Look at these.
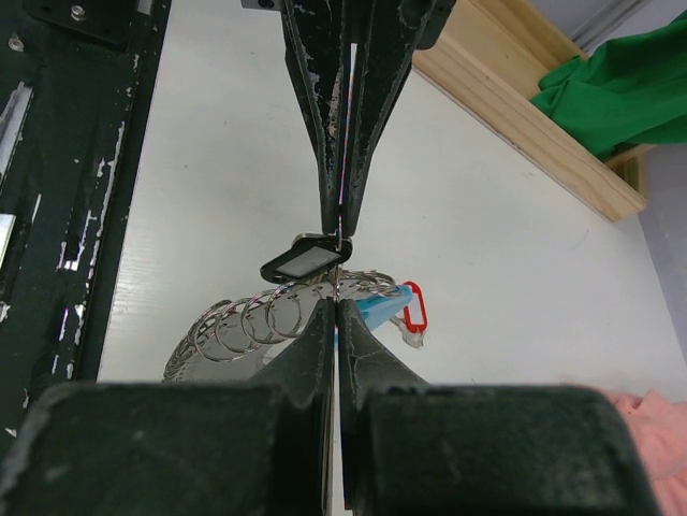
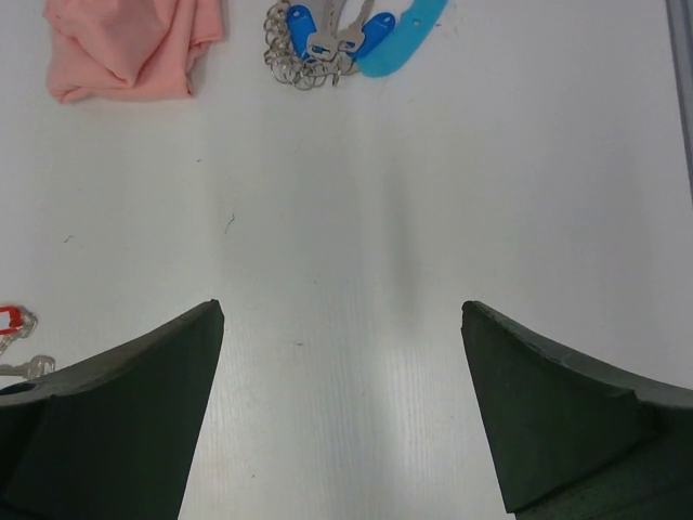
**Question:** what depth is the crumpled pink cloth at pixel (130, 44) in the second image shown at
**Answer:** 31.0 centimetres.

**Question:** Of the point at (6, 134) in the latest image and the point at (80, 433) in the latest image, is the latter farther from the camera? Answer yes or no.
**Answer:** No.

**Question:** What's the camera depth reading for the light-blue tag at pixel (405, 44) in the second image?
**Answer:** 34.0 centimetres.

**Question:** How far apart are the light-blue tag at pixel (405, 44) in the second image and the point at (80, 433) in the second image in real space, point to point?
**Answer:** 35.1 centimetres.

